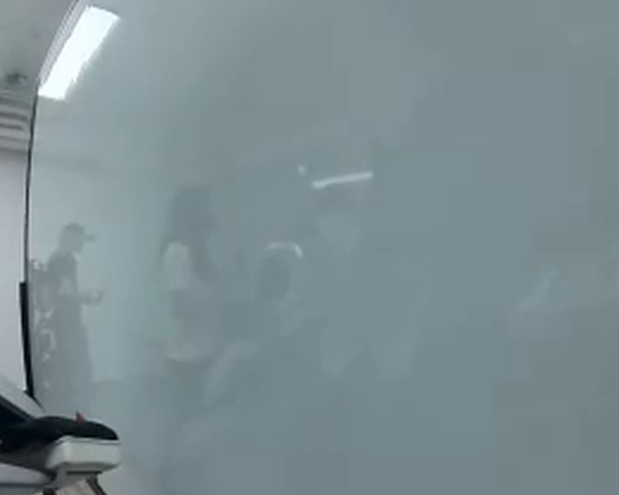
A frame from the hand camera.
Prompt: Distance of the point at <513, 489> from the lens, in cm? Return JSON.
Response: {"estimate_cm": 10}

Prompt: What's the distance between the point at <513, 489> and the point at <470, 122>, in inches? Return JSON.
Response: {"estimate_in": 5}

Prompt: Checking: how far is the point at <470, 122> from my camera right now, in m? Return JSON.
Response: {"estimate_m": 0.14}

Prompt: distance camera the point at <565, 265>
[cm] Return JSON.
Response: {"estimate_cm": 11}

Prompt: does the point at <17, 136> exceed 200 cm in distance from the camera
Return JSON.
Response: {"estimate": true}

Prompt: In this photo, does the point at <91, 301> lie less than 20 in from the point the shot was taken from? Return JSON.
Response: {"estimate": true}

